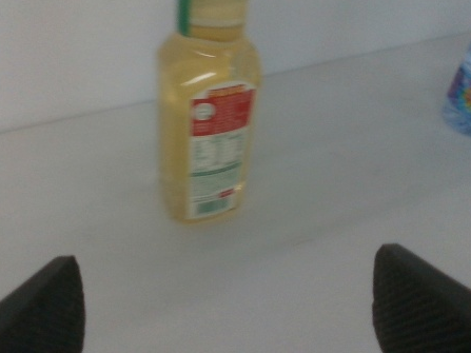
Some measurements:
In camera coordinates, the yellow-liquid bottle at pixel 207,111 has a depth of 0.30 m.
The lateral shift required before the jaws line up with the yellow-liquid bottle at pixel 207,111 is 0.01 m left.
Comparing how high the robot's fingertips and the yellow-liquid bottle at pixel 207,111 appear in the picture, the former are lower.
